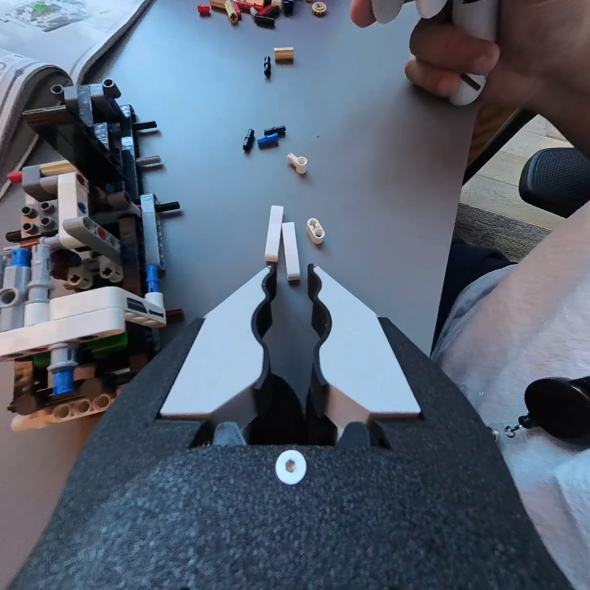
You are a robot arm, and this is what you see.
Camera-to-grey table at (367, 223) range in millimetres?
Somewhere near 170 millimeters.
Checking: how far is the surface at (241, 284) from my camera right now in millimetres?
Roughly 156 millimeters.
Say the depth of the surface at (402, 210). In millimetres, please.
173 millimeters, roughly.
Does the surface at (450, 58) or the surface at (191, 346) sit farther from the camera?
The surface at (450, 58) is the more distant one.
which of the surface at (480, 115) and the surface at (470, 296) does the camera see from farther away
It would be the surface at (480, 115).
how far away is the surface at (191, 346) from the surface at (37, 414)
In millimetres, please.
Around 85 millimeters.
